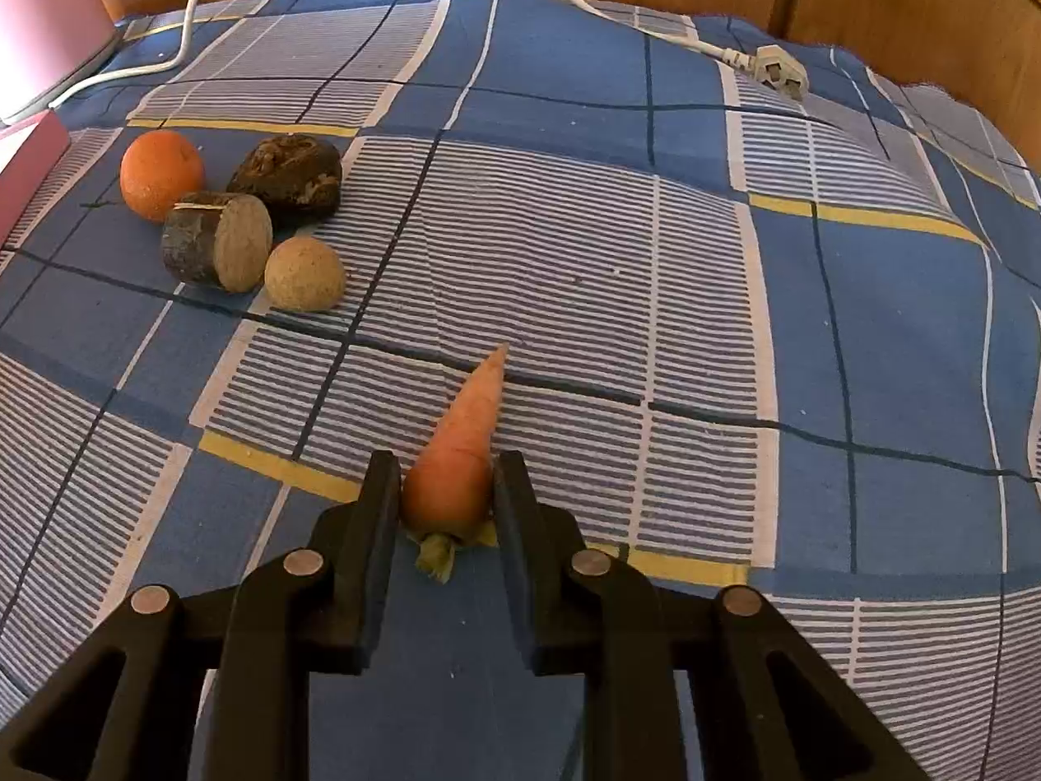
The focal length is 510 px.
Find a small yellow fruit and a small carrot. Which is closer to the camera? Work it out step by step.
Small yellow fruit: at (302, 274), depth ≈ 15.6 cm
Small carrot: at (448, 482), depth ≈ 11.4 cm
Comparison: 11.4 < 15.6
Answer: small carrot
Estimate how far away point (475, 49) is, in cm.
26.2
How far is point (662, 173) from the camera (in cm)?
19.7
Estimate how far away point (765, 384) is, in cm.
14.0
